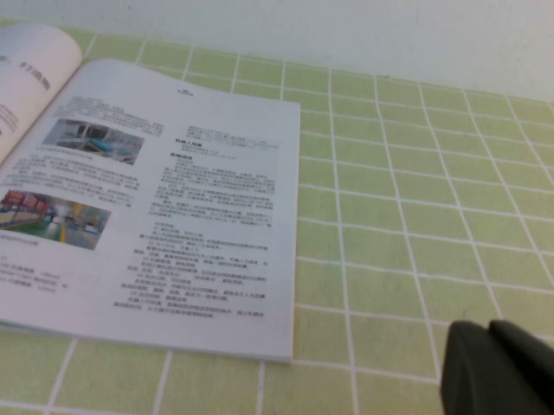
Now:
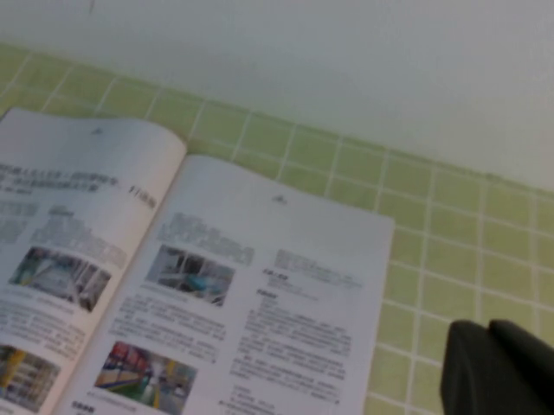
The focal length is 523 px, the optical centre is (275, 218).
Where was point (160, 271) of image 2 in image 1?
[59, 137]
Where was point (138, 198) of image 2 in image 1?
[31, 74]
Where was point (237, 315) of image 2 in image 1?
[151, 169]
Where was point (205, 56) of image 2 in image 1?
out of view
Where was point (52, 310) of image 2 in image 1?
out of view
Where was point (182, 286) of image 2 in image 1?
[85, 148]
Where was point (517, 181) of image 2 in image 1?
[404, 80]
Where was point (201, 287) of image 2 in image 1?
[107, 149]
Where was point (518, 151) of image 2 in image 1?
[399, 43]
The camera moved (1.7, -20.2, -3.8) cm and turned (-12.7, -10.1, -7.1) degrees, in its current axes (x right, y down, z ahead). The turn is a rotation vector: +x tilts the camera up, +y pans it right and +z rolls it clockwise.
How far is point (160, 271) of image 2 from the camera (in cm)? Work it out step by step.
In image 1: (59, 137)
Lens distortion: small
Corrected for the turn = (59, 137) rotated by (12.7, 10.1, 7.1) degrees = (169, -1)
Shift in y = -1 − 271 = -272 px
Pixels from centre = -1 − 218 = -219 px
Depth = (focal length × move down − pixels from centre × move ahead) ÷ shift = (523 × (-20.2) − (-219) × (-3.8)) ÷ (-272) = (-10564.6 − 832.2) ÷ (-272) = -11396.8 ÷ (-272) = 41.9 cm
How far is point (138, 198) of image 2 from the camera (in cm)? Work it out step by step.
In image 1: (31, 74)
Lens distortion: small
Corrected for the turn = (31, 74) rotated by (12.7, 10.1, 7.1) degrees = (146, -73)
Shift in y = -73 − 198 = -271 px
Pixels from centre = -73 − 218 = -291 px
Depth = (focal length × move down − pixels from centre × move ahead) ÷ shift = (523 × (-20.2) − (-291) × (-3.8)) ÷ (-271) = (-10564.6 − 1105.8) ÷ (-271) = -11670.4 ÷ (-271) = 43.1 cm
